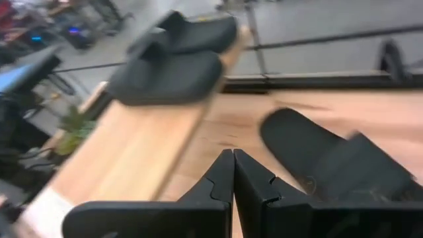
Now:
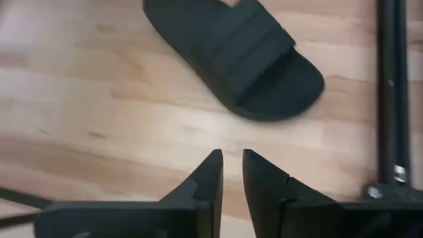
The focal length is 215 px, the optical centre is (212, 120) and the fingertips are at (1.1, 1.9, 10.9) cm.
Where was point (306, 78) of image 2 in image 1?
out of view
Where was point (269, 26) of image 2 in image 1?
[383, 161]
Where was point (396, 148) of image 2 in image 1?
out of view
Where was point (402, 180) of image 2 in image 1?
out of view
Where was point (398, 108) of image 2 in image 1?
out of view
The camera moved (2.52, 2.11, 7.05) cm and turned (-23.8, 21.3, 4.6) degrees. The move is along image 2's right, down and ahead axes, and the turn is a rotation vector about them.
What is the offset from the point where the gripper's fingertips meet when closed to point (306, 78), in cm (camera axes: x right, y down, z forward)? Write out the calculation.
In image 1: out of view, so can't triangulate
Depth ~ 23.5 cm
Right of the camera = (x - centre x) * depth / focal length = (306 - 212) * 23.5 / 215 = 10.3 cm
Down from the camera = (y - centre y) * depth / focal length = (78 - 120) * 23.5 / 215 = -4.6 cm
Offset = (right, down, depth) - fingertips = (10.3, -4.6, 23.5) - (1.1, 1.9, 10.9) = (9.2, -6.5, 12.6) cm
Would closing now pinch that exact spot? no
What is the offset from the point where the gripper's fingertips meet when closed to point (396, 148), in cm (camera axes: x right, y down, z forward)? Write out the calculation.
In image 1: out of view, so can't triangulate
Depth ~ 21.1 cm
Right of the camera ~ 18.3 cm
Down from the camera ~ 2.8 cm
Offset = (right, down, depth) - fingertips = (18.3, 2.8, 21.1) - (1.1, 1.9, 10.9) = (17.2, 0.9, 10.2) cm
Would closing now pinch that exact spot? no
